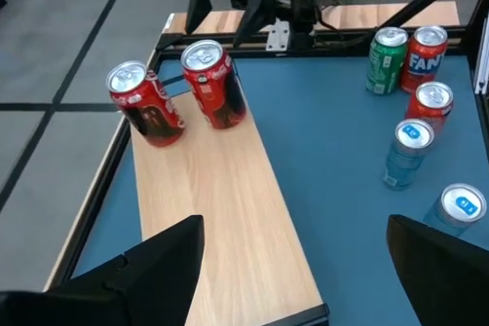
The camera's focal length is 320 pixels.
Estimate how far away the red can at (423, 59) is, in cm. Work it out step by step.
Real size ~ 6.0 cm
Endpoints: (407, 55), (439, 63)
Size in the image = sqrt((439 - 407)**2 + (63 - 55)**2) = 33 px
Distance = focal length * real size / size in the image = 320 * 6.0 / 33 = 58.2 cm
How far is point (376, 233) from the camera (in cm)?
54.9
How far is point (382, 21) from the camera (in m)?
0.762
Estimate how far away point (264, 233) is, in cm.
40.3
